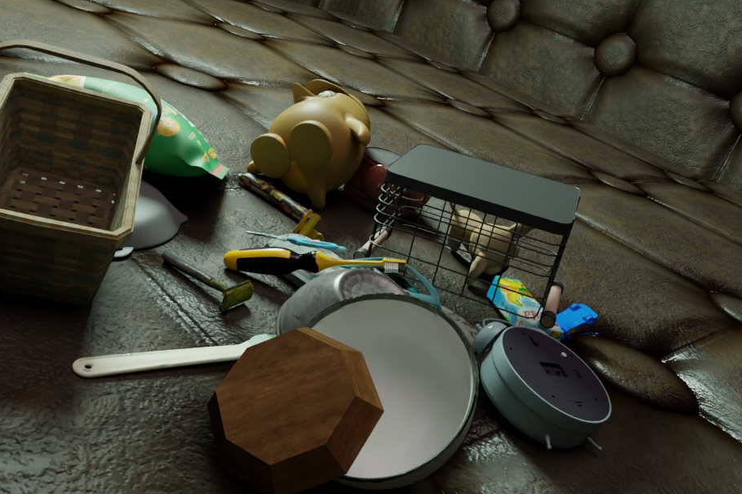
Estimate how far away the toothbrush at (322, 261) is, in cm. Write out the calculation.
Edges: (223, 261), (406, 261)
True size across the line of sight ≈ 19.6 cm
Size in the image = 406 - 223 = 183 px
Focal length ≈ 740 px
Depth = focal length · true size / size in the image = 740 · 19.6 / 183 = 79.3 cm
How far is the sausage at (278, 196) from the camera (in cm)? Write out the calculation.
Edges: (238, 174), (304, 216)
True size across the line of sight ≈ 10.8 cm
Size in the image = √((304 - 238)² + (216 - 174)²) = 78 px
Depth = focal length · true size / size in the image = 740 · 10.8 / 78 = 102.5 cm
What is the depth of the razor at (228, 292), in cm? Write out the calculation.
Edges: (162, 257), (253, 290)
True size across the line of sight ≈ 9.9 cm
Size in the image = √((253 - 162)² + (290 - 257)²) = 97 px
Depth = focal length · true size / size in the image = 740 · 9.9 / 97 = 75.5 cm
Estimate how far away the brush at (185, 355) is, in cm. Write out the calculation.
Edges: (71, 365), (270, 338)
True size across the line of sight ≈ 17.1 cm
Size in the image = √((270 - 71)² + (365 - 338)²) = 201 px
Depth = focal length · true size / size in the image = 740 · 17.1 / 201 = 63.0 cm
